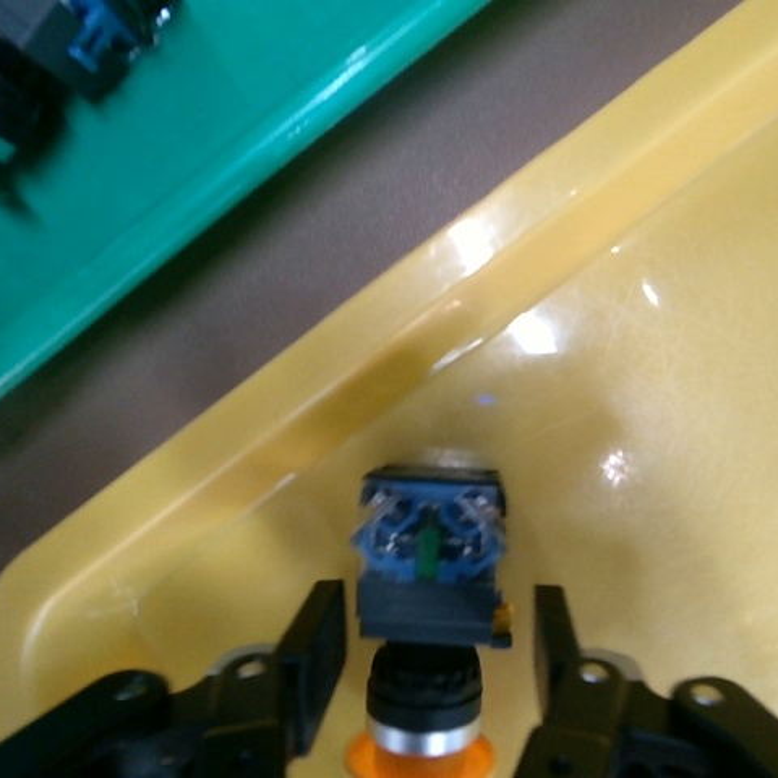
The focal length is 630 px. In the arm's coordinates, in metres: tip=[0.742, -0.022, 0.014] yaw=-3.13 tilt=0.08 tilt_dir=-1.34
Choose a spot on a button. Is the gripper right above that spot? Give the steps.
Button: at (428, 553)
Going straight down, the gripper lands at: (442, 619)
Gap right in the image ≈ -0.001 m
Gap up in the image ≈ 0.024 m
Image right, in the arm's axes = (cos(yaw), sin(yaw)) = (cos(-3.13), sin(-3.13)) = (-1.000, -0.012)
Image up, in the arm's axes = (-sin(yaw), cos(yaw)) = (0.012, -1.000)
Move = gap right · image right + gap up · image up = -0.001 · (-1.000, -0.012) + 0.024 · (0.012, -1.000) = (0.001, -0.024) m
New position = tip + move = (0.742, -0.022) + (0.001, -0.024) = (0.743, -0.046) m
Length of the move = √(0.001² + (-0.024)²) = 0.024 m
Lined up (within 0.02 m)? 0.024 ≥ 0.02, so no
